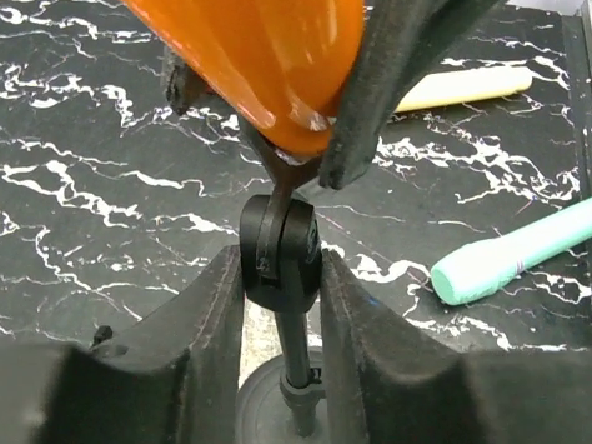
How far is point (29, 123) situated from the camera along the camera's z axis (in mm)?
505

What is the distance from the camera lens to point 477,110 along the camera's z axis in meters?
0.533

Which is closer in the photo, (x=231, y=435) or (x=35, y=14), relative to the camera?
(x=231, y=435)

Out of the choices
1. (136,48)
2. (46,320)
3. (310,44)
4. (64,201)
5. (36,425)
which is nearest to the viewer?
(36,425)

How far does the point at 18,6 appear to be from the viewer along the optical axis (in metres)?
0.587

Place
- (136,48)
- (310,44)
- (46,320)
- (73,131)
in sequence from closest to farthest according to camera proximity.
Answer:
(310,44) < (46,320) < (73,131) < (136,48)

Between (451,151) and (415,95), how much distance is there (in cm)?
6.9

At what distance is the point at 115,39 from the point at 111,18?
3.8 cm

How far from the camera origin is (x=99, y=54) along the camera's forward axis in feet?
1.818

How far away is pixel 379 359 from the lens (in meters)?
0.069

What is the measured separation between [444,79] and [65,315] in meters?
0.434

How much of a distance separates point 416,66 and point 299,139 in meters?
0.033

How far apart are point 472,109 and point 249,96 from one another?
50.3 centimetres

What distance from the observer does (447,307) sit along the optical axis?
0.430 metres

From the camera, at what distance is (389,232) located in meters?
0.462

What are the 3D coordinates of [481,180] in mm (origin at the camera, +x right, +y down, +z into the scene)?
(186, -42, 492)

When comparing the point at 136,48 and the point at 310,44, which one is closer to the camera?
the point at 310,44

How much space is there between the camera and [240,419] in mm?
383

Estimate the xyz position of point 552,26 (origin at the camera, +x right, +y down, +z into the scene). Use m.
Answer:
(0.321, -0.244, 0.601)

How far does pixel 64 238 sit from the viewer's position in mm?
447

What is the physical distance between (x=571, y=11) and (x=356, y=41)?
2.342 ft

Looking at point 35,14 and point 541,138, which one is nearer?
point 541,138

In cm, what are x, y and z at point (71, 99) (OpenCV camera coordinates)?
(-24.5, -13.3, 52.2)
